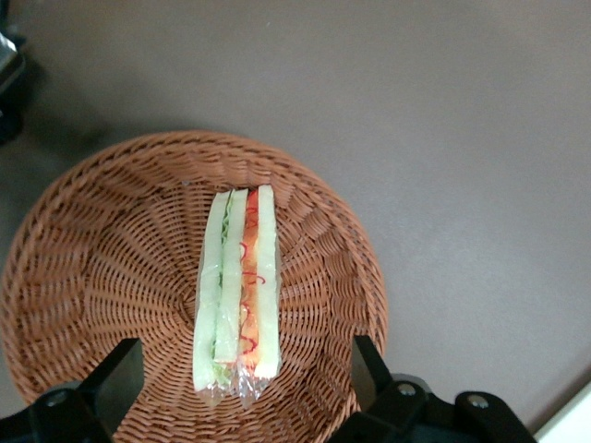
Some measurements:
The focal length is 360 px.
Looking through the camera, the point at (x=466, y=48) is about 31 cm away.
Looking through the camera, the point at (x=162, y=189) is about 30 cm away.
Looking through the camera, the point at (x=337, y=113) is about 31 cm away.
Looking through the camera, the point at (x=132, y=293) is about 30 cm away.
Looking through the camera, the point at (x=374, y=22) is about 30 cm away.
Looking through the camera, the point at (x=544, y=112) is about 32 cm away.
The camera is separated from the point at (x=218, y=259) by 24 cm.
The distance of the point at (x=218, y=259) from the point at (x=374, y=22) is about 24 cm.
